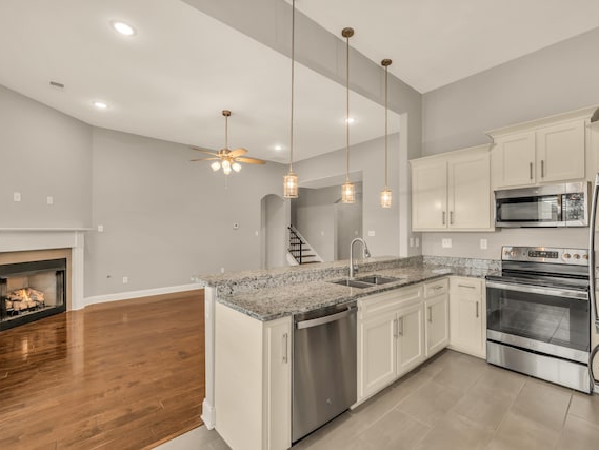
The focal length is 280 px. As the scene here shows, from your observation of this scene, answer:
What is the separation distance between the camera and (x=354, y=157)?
618cm

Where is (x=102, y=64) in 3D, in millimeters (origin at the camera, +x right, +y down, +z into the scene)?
(-2202, -1795, 3265)

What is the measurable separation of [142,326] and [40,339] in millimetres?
1112

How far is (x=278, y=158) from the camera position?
747 centimetres

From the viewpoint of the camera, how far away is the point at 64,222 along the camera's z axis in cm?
483

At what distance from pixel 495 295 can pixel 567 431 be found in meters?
1.14

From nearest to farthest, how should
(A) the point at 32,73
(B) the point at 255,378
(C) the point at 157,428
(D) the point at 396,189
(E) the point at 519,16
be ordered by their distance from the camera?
(B) the point at 255,378
(C) the point at 157,428
(E) the point at 519,16
(A) the point at 32,73
(D) the point at 396,189

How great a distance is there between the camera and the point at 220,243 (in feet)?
22.5

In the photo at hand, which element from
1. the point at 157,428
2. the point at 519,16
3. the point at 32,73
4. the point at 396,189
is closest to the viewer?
the point at 157,428

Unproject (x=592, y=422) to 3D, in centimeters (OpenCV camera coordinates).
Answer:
(211, 141, 198)

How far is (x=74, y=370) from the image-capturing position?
288cm

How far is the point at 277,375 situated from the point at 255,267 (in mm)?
6017

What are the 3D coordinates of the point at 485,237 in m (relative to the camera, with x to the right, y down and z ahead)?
(2.28, 0.15, 3.40)

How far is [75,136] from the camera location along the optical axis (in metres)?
4.94

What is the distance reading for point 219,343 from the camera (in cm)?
201

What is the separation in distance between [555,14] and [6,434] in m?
5.62

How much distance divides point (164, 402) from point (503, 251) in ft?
12.1

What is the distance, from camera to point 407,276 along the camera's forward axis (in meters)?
2.89

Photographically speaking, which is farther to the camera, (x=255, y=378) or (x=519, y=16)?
(x=519, y=16)

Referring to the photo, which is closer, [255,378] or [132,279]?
[255,378]

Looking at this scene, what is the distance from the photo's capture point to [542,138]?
2.71m

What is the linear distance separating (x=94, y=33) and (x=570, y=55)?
4775mm

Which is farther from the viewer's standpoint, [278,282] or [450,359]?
[450,359]
